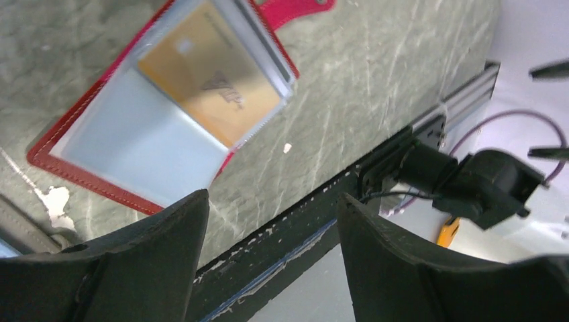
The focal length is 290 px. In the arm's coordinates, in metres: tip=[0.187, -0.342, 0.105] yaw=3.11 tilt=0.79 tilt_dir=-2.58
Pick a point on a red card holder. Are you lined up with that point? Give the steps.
Red card holder: at (76, 174)
Where the gripper would land if lowered straight down: (202, 147)
Error right in the picture ≈ -0.076 m
Error up in the picture ≈ 0.003 m
Picture right, in the arm's axes = (cos(yaw), sin(yaw)) = (cos(3.11), sin(3.11)) = (-1.000, 0.032)
Picture up, in the arm's axes = (-sin(yaw), cos(yaw)) = (-0.032, -1.000)
Move = error right · picture right + error up · picture up = -0.076 · (-1.000, 0.032) + 0.003 · (-0.032, -1.000) = (0.076, -0.005) m
Target = tip + move = (0.187, -0.342) + (0.076, -0.005) = (0.263, -0.347) m
Distance to move = √(0.076² + (-0.005)²) = 0.076 m
Lined up (within 0.02 m)? 0.076 ≥ 0.02, so no
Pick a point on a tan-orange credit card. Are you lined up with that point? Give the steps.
Tan-orange credit card: at (198, 65)
Where the gripper would land if lowered straight down: (202, 147)
Error right in the picture ≈ 0.000 m
Error up in the picture ≈ 0.056 m
Picture right, in the arm's axes = (cos(yaw), sin(yaw)) = (cos(3.11), sin(3.11)) = (-1.000, 0.032)
Picture up, in the arm's axes = (-sin(yaw), cos(yaw)) = (-0.032, -1.000)
Move = error right · picture right + error up · picture up = 0.000 · (-1.000, 0.032) + 0.056 · (-0.032, -1.000) = (-0.002, -0.056) m
Target = tip + move = (0.187, -0.342) + (-0.002, -0.056) = (0.185, -0.398) m
Distance to move = √((-0.002)² + (-0.056)²) = 0.056 m
Lined up (within 0.02 m)? 0.056 ≥ 0.02, so no
